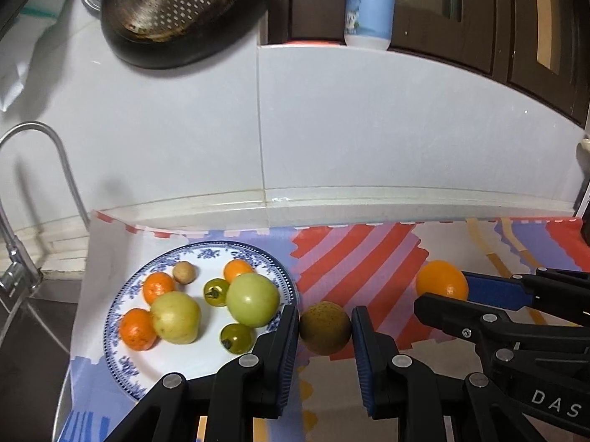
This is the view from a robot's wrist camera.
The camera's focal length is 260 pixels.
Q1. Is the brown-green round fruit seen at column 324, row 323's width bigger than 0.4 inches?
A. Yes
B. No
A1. A. Yes

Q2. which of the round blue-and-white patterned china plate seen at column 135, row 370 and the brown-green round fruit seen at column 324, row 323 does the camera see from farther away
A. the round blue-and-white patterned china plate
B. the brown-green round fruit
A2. A. the round blue-and-white patterned china plate

